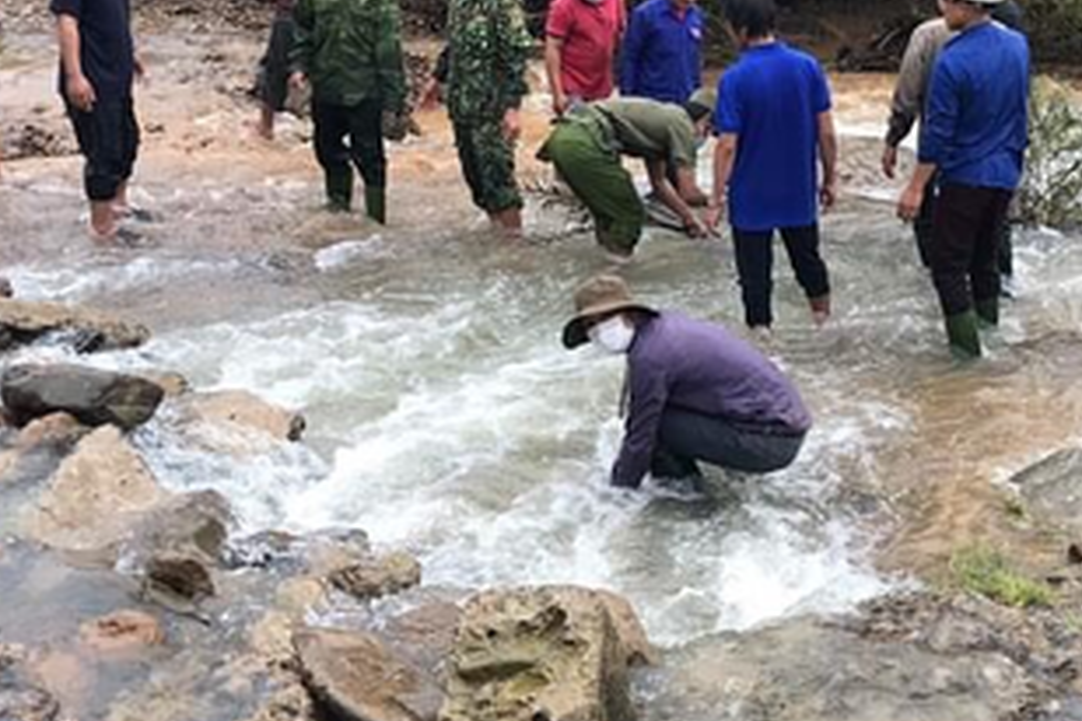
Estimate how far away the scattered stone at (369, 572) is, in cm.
532.8
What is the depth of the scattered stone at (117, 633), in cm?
500.2
